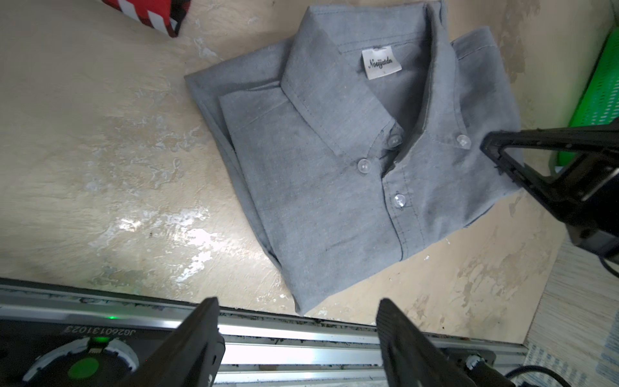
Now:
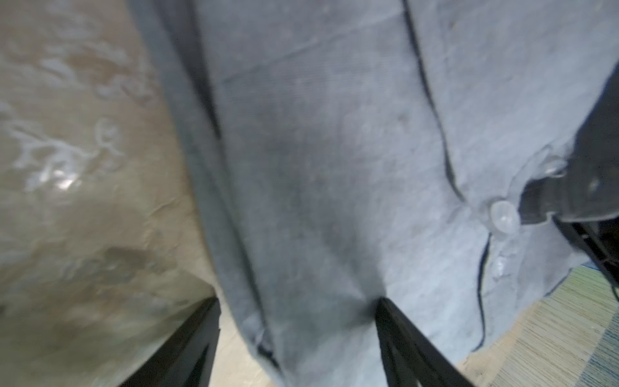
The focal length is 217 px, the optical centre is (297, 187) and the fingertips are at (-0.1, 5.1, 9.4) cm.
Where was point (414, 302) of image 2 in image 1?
[336, 217]
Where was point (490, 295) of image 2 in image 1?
[398, 218]
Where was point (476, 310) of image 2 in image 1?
[390, 227]
